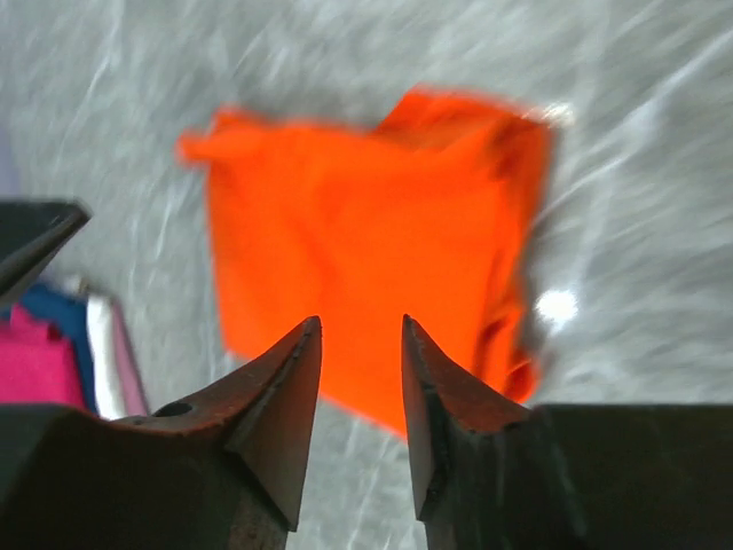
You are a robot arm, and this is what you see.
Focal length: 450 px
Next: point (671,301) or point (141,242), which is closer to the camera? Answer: Closer: point (671,301)
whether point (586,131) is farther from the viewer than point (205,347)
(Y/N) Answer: N.
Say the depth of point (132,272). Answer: Around 49.8 cm.
